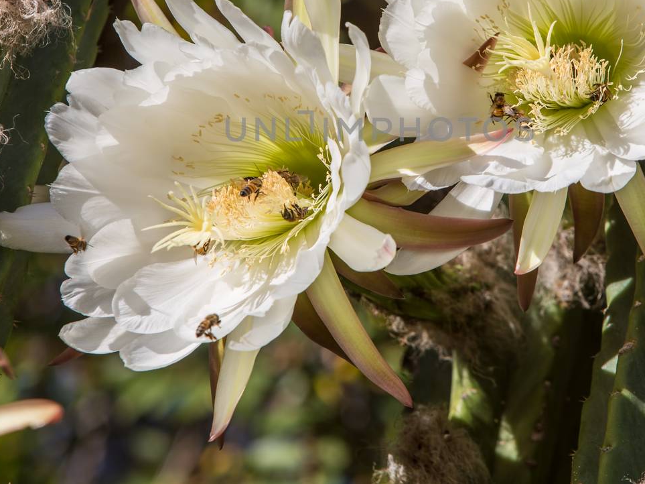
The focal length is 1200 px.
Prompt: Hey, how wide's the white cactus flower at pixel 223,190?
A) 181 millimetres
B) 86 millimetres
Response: A)

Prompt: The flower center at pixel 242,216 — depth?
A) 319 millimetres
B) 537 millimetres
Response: B)

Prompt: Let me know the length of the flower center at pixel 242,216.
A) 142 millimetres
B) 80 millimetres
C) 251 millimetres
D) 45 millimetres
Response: B)

